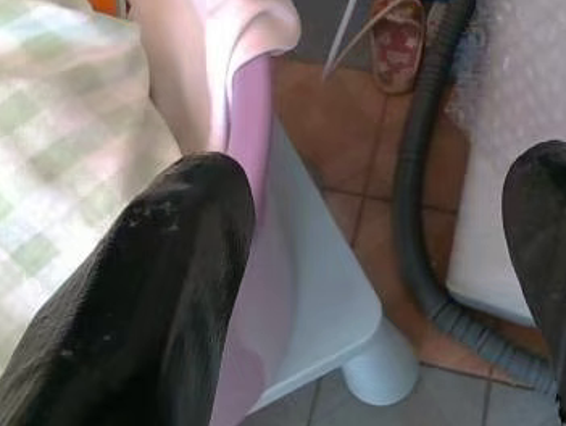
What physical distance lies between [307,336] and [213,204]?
452 millimetres

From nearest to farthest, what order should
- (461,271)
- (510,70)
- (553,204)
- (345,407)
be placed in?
(553,204), (510,70), (461,271), (345,407)

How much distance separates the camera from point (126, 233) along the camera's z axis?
74 millimetres

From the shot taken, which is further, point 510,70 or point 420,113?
point 420,113

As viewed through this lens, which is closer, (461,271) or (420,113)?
(461,271)

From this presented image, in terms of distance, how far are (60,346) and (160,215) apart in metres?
0.018

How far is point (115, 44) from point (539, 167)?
0.680 feet

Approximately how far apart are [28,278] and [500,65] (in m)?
0.206

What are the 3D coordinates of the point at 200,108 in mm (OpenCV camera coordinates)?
(-34, -43, 271)

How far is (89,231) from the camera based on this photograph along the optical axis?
0.229 meters

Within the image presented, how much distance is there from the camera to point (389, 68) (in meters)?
0.892

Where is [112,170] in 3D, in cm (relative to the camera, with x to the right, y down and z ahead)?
(-5.9, -1.5, 23.4)

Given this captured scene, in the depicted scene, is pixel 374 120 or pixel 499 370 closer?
pixel 499 370

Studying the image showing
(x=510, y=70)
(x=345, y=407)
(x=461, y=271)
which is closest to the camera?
(x=510, y=70)

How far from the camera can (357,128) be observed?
899mm

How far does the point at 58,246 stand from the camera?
0.751ft

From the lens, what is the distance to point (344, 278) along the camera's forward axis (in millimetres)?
541

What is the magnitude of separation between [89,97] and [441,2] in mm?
743

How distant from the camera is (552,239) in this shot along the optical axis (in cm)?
8.5

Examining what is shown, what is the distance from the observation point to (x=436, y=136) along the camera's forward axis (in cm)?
86.7

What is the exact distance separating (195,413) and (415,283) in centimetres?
75.3

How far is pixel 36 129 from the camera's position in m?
0.242

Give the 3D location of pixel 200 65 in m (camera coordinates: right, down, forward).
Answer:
(-0.034, -0.062, 0.274)
